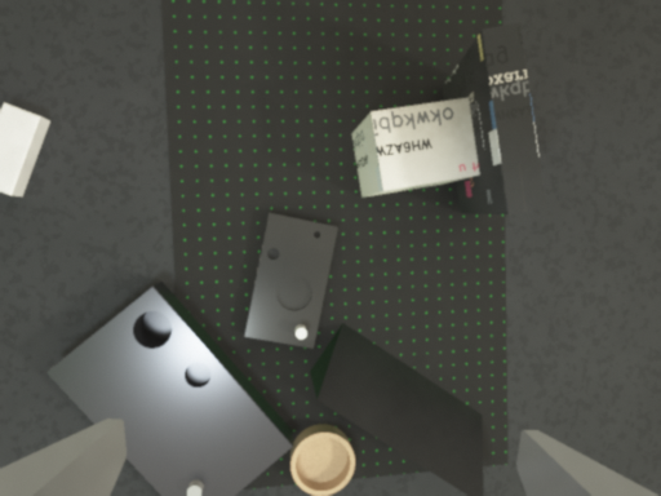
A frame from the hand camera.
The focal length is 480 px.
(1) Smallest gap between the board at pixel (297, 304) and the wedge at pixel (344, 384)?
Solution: about 0.010 m
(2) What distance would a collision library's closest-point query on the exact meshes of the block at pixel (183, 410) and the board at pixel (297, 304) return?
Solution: about 0.022 m
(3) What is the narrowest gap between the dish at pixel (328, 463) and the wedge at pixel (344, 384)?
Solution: about 0.026 m
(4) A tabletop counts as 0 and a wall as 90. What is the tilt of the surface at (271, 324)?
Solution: about 0°
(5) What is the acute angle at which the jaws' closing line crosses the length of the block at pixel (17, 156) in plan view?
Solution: about 71°
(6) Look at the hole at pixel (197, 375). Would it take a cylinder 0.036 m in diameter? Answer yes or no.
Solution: no
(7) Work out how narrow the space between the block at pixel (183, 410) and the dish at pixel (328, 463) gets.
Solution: about 0.007 m
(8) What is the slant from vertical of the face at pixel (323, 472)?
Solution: about 90°
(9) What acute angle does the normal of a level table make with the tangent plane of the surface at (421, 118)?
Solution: about 90°
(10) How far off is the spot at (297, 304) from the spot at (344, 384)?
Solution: about 0.072 m
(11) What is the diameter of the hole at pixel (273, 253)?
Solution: about 0.009 m
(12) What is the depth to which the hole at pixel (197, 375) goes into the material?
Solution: about 0.011 m
